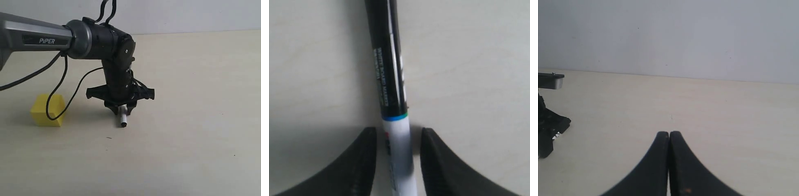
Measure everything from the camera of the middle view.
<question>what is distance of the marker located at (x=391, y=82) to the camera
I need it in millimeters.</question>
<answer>Around 95mm.</answer>
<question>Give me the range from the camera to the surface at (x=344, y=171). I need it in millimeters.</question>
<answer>Around 72mm.</answer>
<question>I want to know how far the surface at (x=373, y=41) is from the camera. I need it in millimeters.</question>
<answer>Around 95mm.</answer>
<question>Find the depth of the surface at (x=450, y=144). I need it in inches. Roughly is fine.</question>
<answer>Around 5in.</answer>
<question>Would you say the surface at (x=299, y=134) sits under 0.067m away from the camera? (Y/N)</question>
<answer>N.</answer>
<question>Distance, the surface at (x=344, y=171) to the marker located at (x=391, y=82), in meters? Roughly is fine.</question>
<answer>Around 0.04m.</answer>
